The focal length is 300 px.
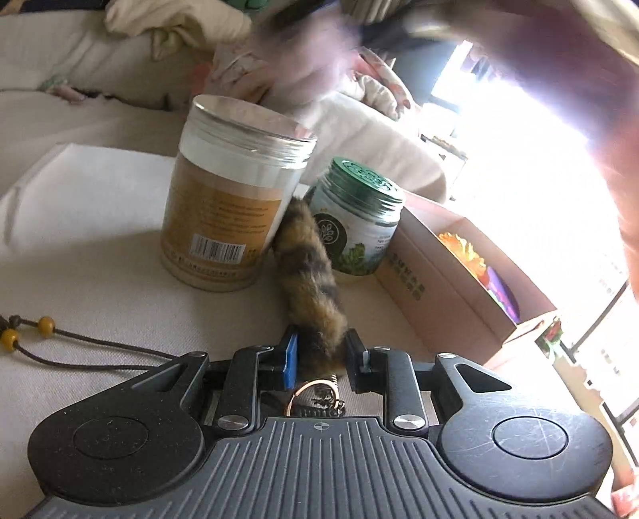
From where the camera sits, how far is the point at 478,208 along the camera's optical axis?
227.7 cm

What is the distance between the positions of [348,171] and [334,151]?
0.529 feet

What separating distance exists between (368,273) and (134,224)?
18.0cm

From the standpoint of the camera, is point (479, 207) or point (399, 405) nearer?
point (399, 405)

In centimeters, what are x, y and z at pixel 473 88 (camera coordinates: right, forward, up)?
(143.8, 219.4, 165.6)

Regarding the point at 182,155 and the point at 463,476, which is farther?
the point at 182,155

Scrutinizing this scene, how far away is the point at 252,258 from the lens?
0.168 metres

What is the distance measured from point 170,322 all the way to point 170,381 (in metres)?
0.071

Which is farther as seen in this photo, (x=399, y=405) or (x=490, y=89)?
(x=490, y=89)

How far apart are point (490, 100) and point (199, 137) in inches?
115.61

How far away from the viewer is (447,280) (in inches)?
8.27

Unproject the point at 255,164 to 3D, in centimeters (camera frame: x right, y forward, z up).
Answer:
(-3.0, 13.0, 4.6)

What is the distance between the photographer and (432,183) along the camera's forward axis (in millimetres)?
431

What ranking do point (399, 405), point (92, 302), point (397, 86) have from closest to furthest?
point (399, 405), point (92, 302), point (397, 86)

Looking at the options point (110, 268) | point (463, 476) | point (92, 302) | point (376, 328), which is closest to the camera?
point (463, 476)

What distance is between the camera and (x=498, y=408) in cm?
5.9

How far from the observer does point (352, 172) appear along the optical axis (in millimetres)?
210

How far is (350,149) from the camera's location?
1.179ft

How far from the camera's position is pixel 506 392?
65mm

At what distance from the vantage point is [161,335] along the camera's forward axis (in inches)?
5.13

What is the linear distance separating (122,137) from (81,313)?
464 mm

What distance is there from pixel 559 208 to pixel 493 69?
117.1cm

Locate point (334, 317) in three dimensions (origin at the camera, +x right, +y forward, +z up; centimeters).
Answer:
(0.6, 13.2, -2.4)
